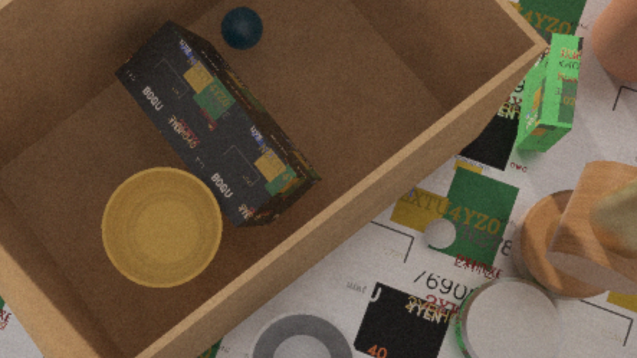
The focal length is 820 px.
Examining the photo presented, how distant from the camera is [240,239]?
0.738 metres

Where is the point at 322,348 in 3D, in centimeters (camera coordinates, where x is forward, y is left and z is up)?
(71.7, -0.3, -15.0)

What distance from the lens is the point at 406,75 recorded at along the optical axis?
775 mm

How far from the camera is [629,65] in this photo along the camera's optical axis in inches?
29.69

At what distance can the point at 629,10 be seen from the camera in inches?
27.78

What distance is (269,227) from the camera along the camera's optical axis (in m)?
0.741

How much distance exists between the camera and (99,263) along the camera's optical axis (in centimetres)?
73.0

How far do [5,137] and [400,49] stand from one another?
36.5 centimetres

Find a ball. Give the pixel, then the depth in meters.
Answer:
[440, 233], 0.719 meters

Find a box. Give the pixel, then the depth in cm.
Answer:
[550, 94], 69.7 cm

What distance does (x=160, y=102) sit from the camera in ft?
2.183

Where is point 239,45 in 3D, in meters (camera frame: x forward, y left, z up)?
(0.752, 0.073, 0.122)

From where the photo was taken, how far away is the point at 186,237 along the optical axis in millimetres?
667
